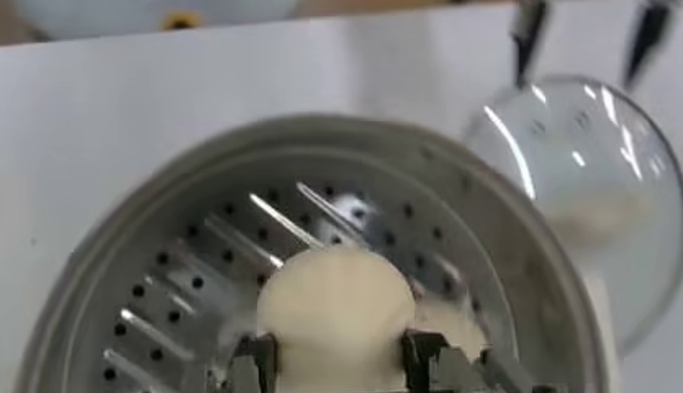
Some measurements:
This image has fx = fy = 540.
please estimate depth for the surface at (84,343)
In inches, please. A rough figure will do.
11 inches.
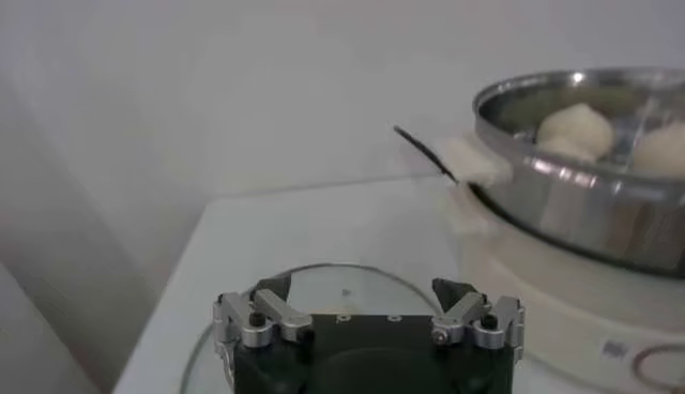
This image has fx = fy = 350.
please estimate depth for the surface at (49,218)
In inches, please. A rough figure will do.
26 inches.
